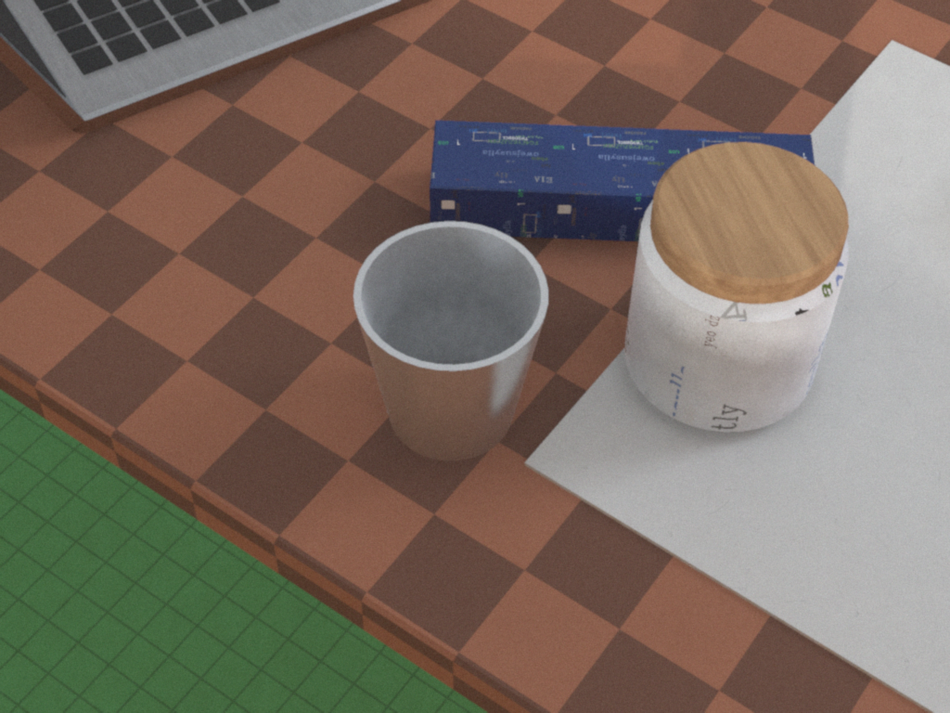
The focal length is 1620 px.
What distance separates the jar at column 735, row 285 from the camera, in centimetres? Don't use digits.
Sixty-two centimetres
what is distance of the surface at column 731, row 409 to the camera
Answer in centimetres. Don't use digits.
Sixty-eight centimetres
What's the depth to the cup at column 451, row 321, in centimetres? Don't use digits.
Seventy centimetres
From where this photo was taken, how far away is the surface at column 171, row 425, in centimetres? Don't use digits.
Seventy centimetres
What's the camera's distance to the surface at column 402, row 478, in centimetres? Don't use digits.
Sixty-eight centimetres
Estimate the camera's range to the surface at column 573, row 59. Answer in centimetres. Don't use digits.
Eighty-five centimetres
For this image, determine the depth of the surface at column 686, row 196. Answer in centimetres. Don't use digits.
Sixty-five centimetres
